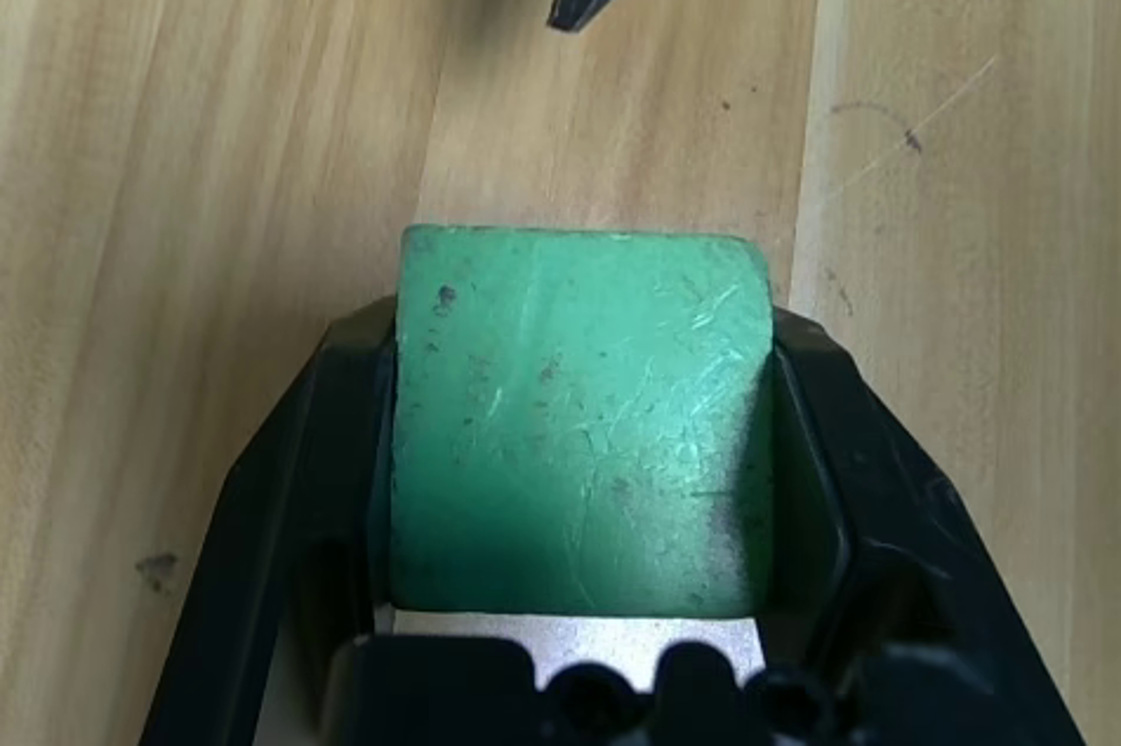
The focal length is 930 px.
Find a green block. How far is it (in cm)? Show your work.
Position in the image: (582, 417)
Edge pixels: (577, 616), (590, 232)
Span in pixels = sqrt((590 - 577)^2 + (616 - 232)^2) = 384 px
Real span: about 3.9 cm
Depth = focal length * real span / span in pixels = 930 * 3.9 / 384 = 9.4 cm
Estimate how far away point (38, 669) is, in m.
0.165
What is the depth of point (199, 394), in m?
0.177
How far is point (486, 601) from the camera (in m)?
0.091
